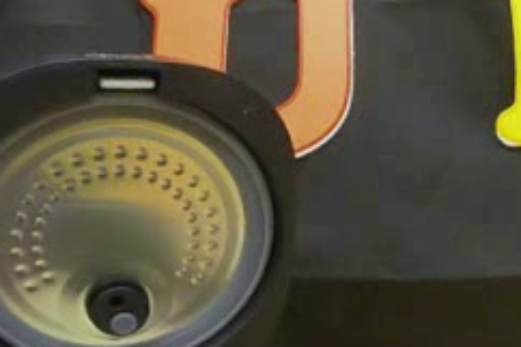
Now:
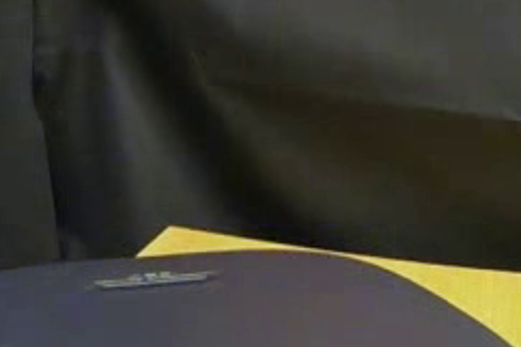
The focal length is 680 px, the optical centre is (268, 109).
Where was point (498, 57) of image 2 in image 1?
[373, 229]
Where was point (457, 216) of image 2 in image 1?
out of view
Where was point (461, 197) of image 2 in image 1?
out of view
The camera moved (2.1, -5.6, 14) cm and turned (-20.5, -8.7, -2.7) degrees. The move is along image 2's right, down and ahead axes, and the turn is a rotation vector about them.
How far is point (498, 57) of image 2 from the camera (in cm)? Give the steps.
In image 1: (373, 229)
Lens distortion: too large to triangulate
Depth by eye ≈ 63.2 cm
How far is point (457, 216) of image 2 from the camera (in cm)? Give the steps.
In image 1: out of view, so can't triangulate
Depth by eye ≈ 69.5 cm
